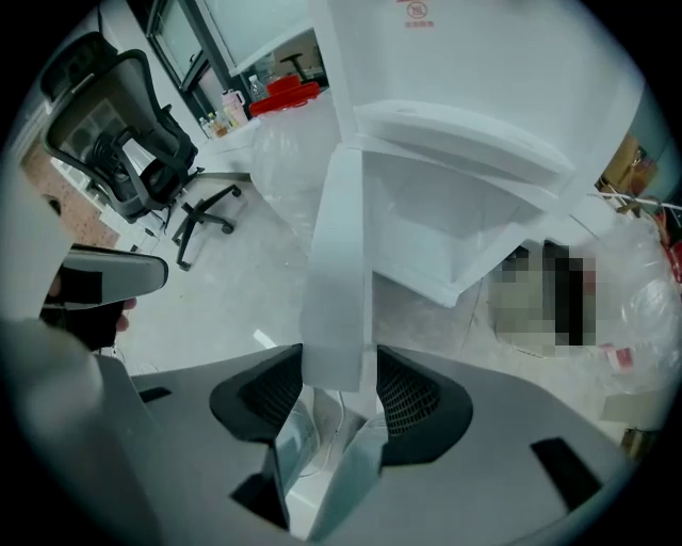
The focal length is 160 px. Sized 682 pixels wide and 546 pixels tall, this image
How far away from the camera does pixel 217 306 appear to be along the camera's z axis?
1.934ft

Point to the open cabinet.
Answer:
(449,235)

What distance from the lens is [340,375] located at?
9.9 centimetres

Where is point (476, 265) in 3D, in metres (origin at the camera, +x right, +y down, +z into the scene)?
(0.281, -0.008, 0.279)

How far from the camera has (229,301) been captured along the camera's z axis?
0.590m

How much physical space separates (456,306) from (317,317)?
19.11 inches

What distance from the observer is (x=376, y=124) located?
0.131 m

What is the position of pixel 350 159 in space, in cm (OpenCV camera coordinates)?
(0.9, -12.9, 16.8)

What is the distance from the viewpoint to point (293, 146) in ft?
0.721

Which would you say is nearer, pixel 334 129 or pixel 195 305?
pixel 334 129

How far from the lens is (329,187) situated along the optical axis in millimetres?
152

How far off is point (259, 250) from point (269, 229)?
0.382ft

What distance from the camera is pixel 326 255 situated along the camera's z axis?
0.126m

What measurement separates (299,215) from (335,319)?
0.938 ft

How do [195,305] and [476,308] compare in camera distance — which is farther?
[195,305]

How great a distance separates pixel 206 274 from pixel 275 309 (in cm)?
51.2

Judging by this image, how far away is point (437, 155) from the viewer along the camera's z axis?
129 millimetres

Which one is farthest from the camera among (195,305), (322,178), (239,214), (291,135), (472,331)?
(239,214)
